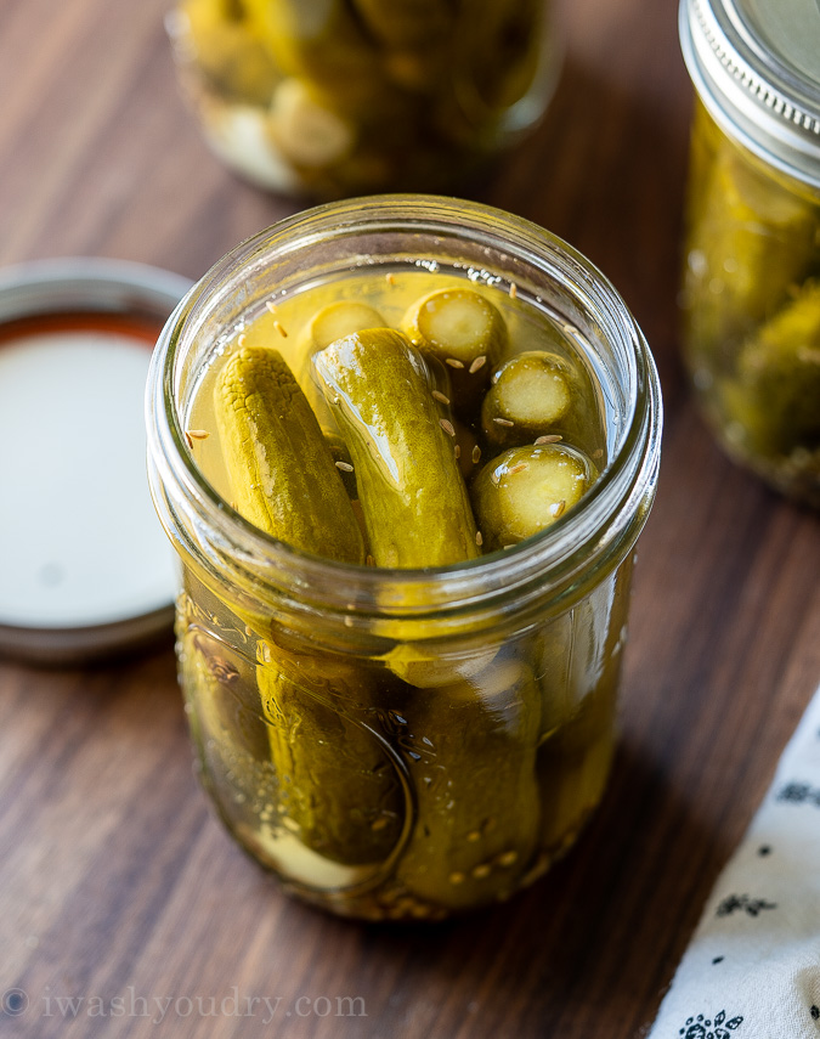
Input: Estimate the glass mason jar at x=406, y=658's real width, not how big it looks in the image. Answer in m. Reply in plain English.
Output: Measured across, the glass mason jar at x=406, y=658 comes to 0.079 m.
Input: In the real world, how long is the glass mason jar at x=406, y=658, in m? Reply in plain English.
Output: The object referred to as the glass mason jar at x=406, y=658 is roughly 0.129 m long.
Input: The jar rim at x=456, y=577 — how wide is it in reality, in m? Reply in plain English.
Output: The span of the jar rim at x=456, y=577 from edge to edge is 0.085 m.
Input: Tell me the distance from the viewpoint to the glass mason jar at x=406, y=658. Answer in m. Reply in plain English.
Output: In camera coordinates, the glass mason jar at x=406, y=658 has a depth of 0.327 m.
